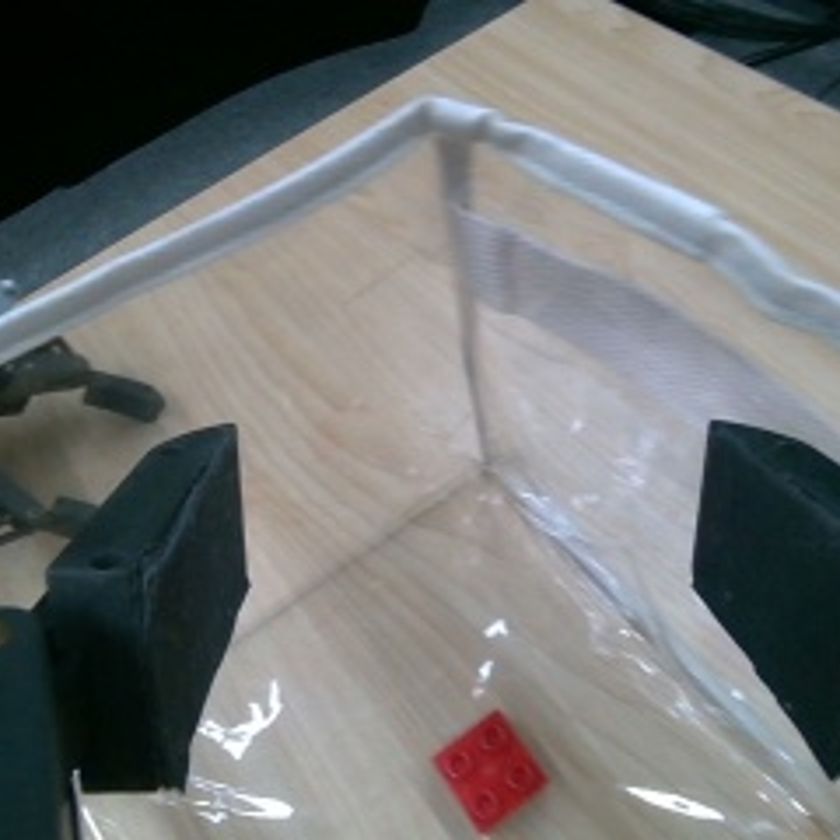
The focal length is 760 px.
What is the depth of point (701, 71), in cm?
49.6
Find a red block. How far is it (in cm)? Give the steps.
Position in the image: (491, 771)
Edges: (457, 795), (522, 748)
Size in the image = sqrt((522 - 457)**2 + (795 - 748)**2) = 80 px
True size ~ 2.9 cm
Distance = focal length * true size / size in the image = 760 * 2.9 / 80 = 27.6 cm
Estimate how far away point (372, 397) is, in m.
0.398
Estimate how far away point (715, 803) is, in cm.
27.7
